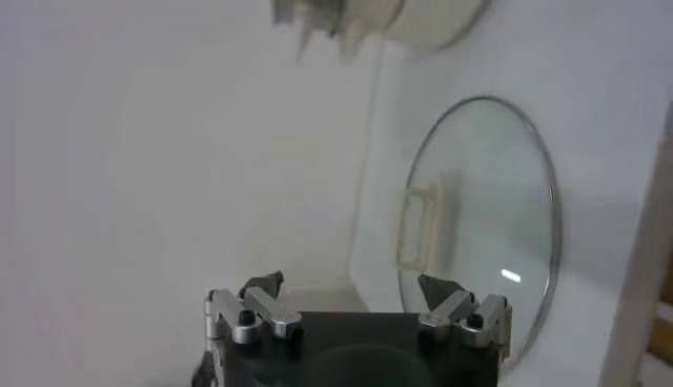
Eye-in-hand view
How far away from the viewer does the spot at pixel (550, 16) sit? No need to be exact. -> About 282 mm
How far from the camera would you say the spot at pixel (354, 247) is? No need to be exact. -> About 770 mm
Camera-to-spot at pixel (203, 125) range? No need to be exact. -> About 708 mm
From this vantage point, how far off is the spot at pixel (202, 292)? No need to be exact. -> About 751 mm
